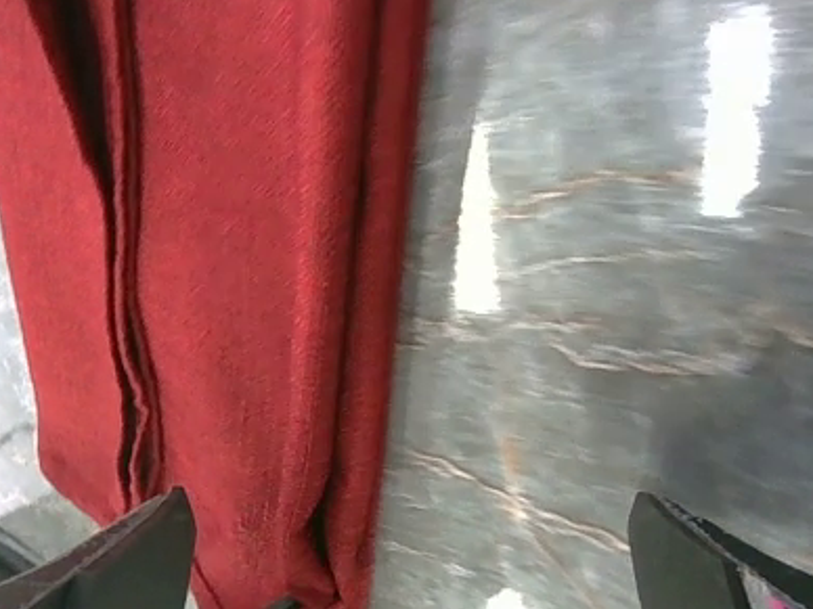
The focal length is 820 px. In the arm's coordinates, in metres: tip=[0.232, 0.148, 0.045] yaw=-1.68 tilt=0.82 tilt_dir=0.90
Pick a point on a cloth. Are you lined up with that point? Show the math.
Cloth: at (195, 65)
Where the gripper would land if lowered vertically: (523, 444)
Gap right in the image: about -0.091 m
Gap up in the image: about 0.070 m
Image right, in the arm's axes = (cos(yaw), sin(yaw)) = (cos(-1.68), sin(-1.68)) = (-0.109, -0.994)
Image up, in the arm's axes = (-sin(yaw), cos(yaw)) = (0.994, -0.109)
Move = gap right * image right + gap up * image up = -0.091 * (-0.109, -0.994) + 0.070 * (0.994, -0.109) = (0.079, 0.083) m
Target = tip + move = (0.232, 0.148) + (0.079, 0.083) = (0.311, 0.231) m
Length of the move = sqrt(0.079^2 + 0.083^2) = 0.115 m
Lined up (within 0.02 m)? 0.115 >= 0.02, so no
